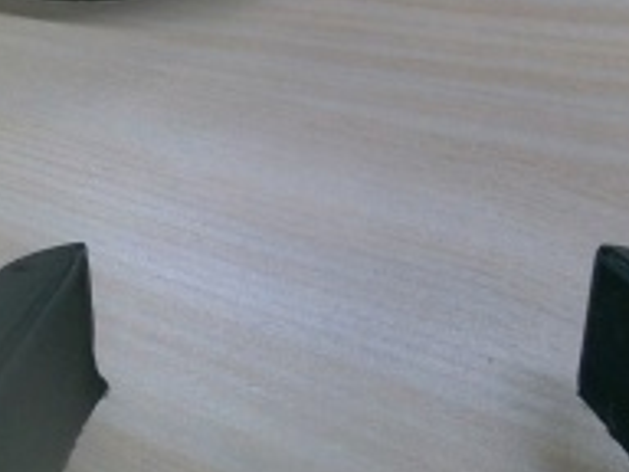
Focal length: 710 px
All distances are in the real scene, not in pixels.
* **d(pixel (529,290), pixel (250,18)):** 0.092 metres
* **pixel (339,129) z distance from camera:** 0.156 metres
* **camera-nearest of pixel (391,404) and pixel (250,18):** pixel (391,404)
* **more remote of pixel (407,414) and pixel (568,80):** pixel (568,80)
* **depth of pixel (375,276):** 0.141 metres
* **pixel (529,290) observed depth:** 0.135 metres
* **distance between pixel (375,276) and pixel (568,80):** 0.058 metres
